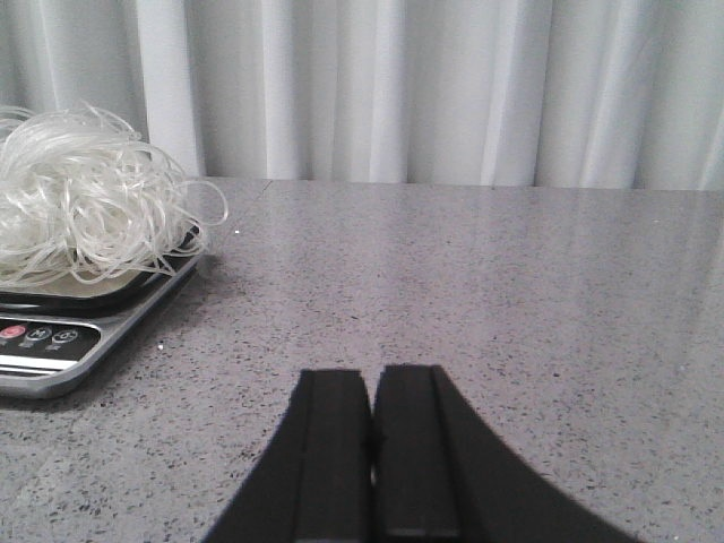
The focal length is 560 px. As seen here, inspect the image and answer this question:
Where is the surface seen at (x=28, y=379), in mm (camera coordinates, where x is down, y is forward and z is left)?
(56, 260, 152)

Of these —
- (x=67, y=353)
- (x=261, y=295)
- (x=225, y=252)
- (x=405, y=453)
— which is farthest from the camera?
(x=225, y=252)

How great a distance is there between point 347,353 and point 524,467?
251 millimetres

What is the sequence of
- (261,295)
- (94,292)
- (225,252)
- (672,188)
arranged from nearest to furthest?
1. (94,292)
2. (261,295)
3. (225,252)
4. (672,188)

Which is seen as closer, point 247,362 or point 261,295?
point 247,362

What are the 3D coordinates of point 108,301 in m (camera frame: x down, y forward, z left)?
(0.024, 0.312, 0.139)

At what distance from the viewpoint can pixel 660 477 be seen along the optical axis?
237mm

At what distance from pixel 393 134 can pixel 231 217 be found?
239 mm

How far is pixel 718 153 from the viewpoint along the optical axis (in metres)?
0.675

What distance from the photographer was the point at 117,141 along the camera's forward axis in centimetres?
35.6

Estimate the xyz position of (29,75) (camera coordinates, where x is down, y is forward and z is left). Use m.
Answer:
(-0.229, 0.702, 0.410)

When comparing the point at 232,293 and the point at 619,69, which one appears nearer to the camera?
the point at 232,293

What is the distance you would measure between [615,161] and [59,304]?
24.50 inches

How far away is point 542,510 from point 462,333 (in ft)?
0.936

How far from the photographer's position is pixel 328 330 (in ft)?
1.135

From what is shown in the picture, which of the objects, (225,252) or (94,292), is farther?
(225,252)

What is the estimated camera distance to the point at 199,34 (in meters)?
0.662

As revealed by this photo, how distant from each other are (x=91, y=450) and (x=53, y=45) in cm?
57.7

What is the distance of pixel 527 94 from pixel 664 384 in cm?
44.3

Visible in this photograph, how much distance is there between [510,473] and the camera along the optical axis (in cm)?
7.3

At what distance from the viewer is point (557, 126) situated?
685 mm

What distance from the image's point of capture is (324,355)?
32.0 cm

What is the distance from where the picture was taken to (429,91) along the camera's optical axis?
680 millimetres
